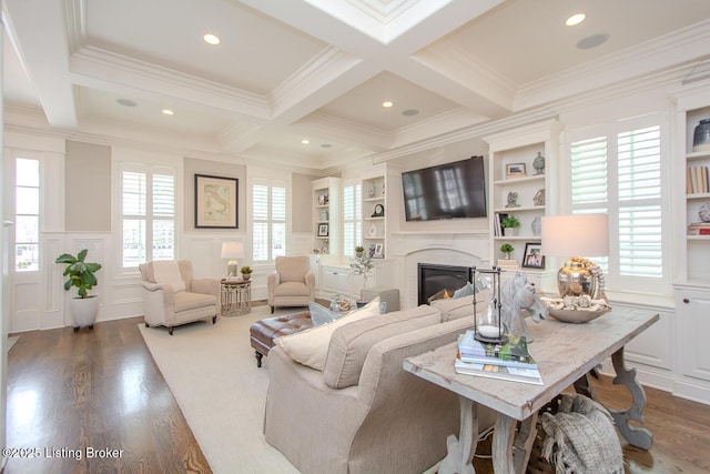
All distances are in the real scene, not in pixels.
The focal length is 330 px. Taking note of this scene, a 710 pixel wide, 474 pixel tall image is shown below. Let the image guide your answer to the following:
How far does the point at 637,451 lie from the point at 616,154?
2.60m

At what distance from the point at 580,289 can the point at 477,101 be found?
7.37ft

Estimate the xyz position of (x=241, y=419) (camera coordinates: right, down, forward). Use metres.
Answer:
(-0.80, 1.28, 2.35)

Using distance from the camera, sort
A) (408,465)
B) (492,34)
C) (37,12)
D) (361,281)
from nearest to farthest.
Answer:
(408,465) → (37,12) → (492,34) → (361,281)

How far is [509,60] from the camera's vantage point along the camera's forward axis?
319 centimetres

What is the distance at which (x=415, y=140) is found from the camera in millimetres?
5062

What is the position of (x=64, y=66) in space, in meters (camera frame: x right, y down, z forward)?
(-2.48, -1.46, 2.85)

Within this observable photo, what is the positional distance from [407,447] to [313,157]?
600 cm

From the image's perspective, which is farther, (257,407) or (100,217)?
(100,217)

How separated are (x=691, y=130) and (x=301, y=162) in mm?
5729

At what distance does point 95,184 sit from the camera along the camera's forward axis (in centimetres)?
493

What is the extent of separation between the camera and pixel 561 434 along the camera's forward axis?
1597mm

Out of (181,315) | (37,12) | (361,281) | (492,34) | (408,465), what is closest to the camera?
(408,465)

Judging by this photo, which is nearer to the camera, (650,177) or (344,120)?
(650,177)

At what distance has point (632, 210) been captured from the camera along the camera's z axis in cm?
317

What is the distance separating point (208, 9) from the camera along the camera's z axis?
8.05 feet

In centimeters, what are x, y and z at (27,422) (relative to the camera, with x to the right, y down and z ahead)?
(-225, 127, 229)

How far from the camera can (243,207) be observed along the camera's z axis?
20.7 feet

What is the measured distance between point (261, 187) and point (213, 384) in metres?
4.35

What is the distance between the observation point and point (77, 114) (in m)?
4.25

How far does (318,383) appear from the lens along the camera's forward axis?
5.48 feet

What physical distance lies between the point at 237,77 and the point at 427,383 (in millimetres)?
3430

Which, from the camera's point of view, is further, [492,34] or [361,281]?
[361,281]
